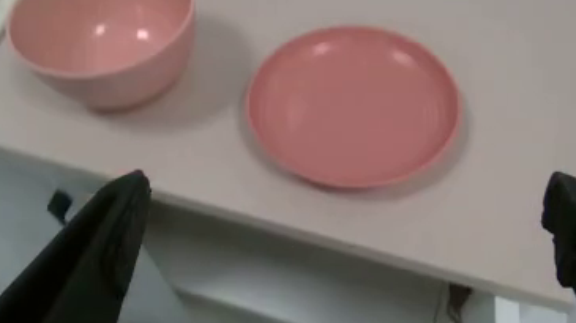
(1) Who's farther from the camera here, the spot at x=29, y=282 or the bowl at pixel x=103, y=24?
Solution: The bowl at pixel x=103, y=24
(2) Which lies at the greater depth: the spot at x=471, y=274 or the plate at pixel x=351, y=104?
Solution: The plate at pixel x=351, y=104
(3) Which object, the spot at x=482, y=27 or the spot at x=261, y=213, has more distance to the camera?
Solution: The spot at x=482, y=27
